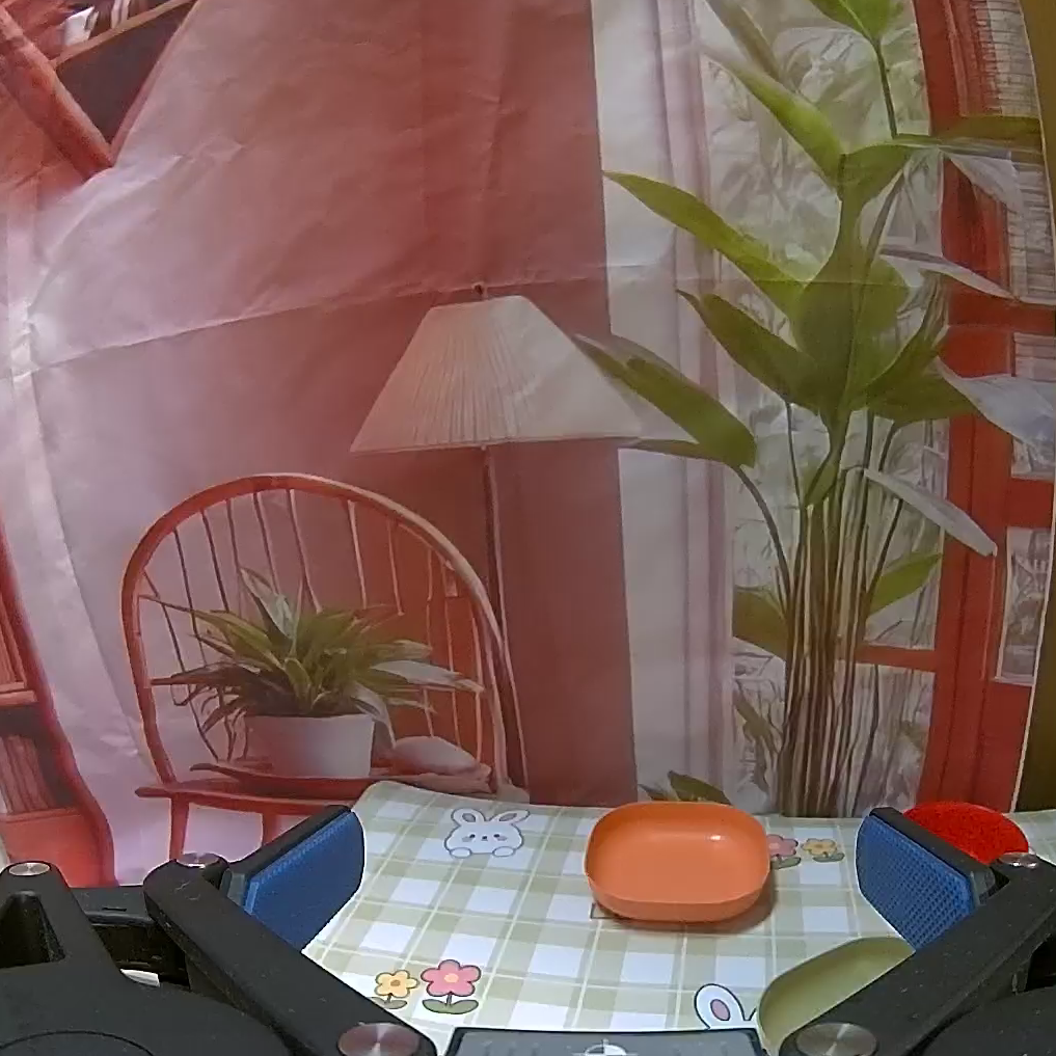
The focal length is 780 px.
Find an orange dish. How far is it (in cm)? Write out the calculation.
Pixel: (658, 859)
Edges: (585, 862), (768, 862)
Apparent span = 768 − 585 = 183 px
Physical span ≈ 15.2 cm
Depth = focal length × physical span ÷ apparent span = 780 × 15.2 ÷ 183 = 64.8 cm
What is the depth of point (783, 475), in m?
0.64
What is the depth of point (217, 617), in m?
0.71
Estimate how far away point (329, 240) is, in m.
0.57
